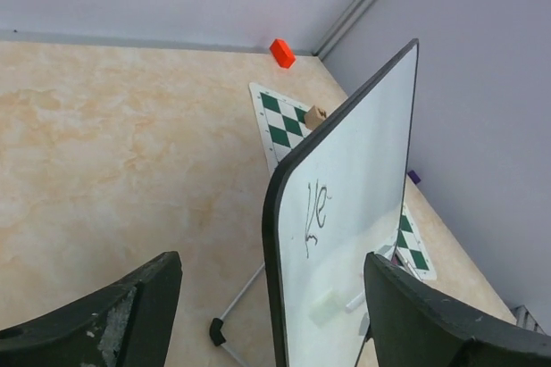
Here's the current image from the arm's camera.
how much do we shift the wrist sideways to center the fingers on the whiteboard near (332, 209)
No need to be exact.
It's 0.04 m right.

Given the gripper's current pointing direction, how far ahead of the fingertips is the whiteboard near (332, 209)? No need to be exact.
0.06 m or so.

